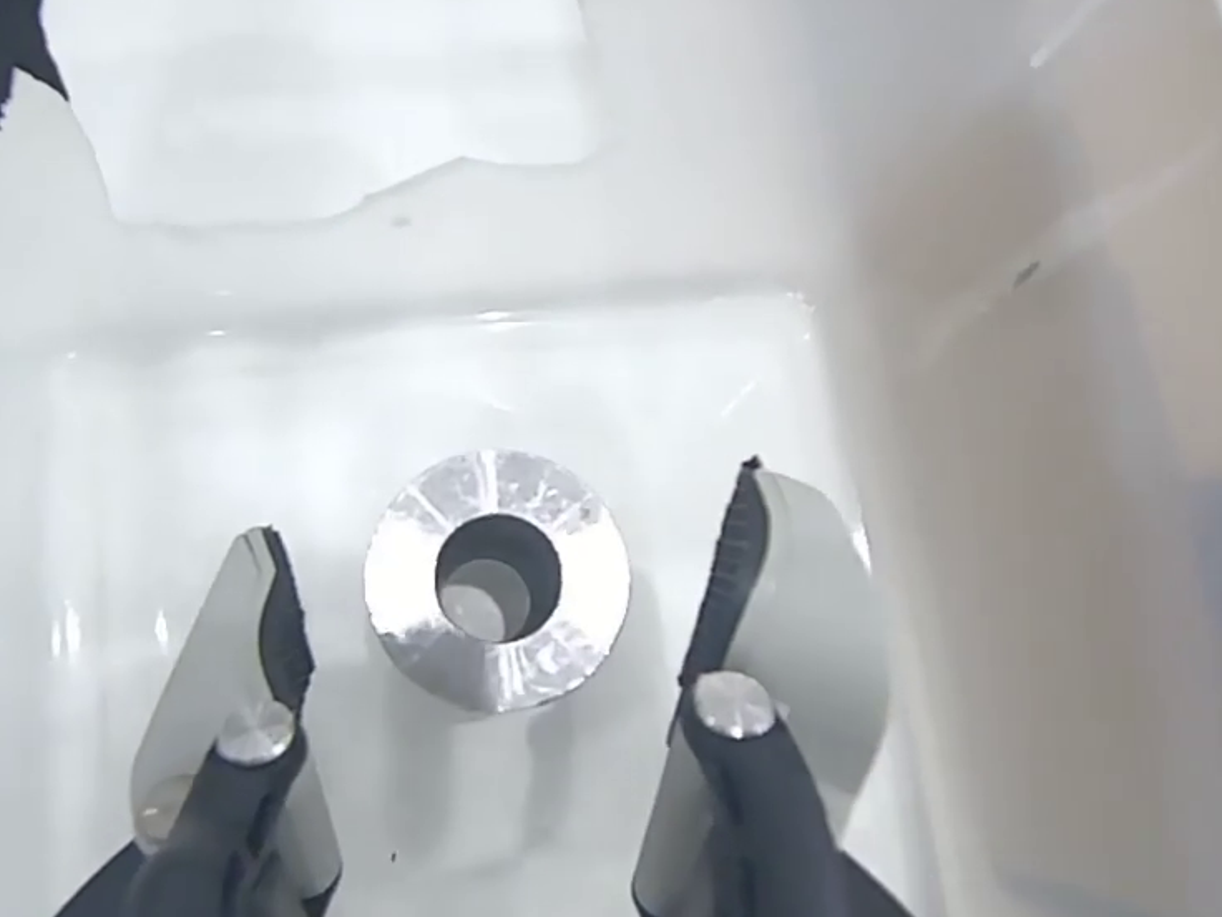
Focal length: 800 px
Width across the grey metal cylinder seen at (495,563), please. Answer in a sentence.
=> In reality, the grey metal cylinder seen at (495,563) is 3.8 centimeters wide.
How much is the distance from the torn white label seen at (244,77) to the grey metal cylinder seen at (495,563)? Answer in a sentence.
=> Taking depth into account, the torn white label seen at (244,77) and the grey metal cylinder seen at (495,563) are 7.5 centimeters apart.
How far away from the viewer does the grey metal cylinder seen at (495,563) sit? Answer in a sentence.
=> Judging by eye, the grey metal cylinder seen at (495,563) is 12.0 centimeters from the camera.
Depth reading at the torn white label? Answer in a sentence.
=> In this image, the depth of the torn white label is roughly 10.5 centimeters.
